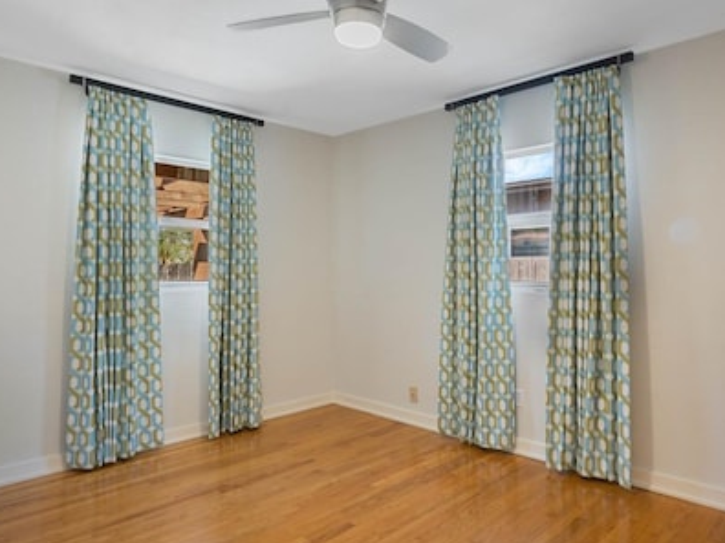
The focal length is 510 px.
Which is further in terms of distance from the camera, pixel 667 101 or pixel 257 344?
pixel 257 344

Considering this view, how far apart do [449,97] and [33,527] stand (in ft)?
11.8

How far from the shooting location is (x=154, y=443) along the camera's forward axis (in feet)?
12.3

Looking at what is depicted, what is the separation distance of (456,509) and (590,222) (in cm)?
182

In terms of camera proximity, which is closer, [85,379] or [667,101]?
[667,101]

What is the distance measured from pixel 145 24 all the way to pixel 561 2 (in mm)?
2112

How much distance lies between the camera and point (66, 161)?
11.5 ft

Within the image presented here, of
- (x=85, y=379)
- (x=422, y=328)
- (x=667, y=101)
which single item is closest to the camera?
(x=667, y=101)

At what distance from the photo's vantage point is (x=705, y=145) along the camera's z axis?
258 cm

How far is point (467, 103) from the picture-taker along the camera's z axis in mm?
3673

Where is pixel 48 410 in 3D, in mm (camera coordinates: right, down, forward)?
(-1962, 881, 3435)

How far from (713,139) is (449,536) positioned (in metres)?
2.48

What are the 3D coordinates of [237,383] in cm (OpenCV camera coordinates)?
(-96, 88, 412)

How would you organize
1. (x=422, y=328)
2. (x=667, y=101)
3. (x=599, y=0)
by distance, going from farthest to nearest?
1. (x=422, y=328)
2. (x=667, y=101)
3. (x=599, y=0)

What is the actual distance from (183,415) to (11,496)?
3.67ft

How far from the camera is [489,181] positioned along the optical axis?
11.6 feet

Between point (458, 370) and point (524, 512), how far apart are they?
126cm

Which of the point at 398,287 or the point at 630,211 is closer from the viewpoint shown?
the point at 630,211

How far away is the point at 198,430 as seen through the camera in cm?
404

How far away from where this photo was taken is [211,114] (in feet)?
13.5

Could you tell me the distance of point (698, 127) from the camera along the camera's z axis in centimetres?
260

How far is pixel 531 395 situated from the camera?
3386 millimetres

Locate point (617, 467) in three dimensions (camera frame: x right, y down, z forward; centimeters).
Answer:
(150, 115, 282)
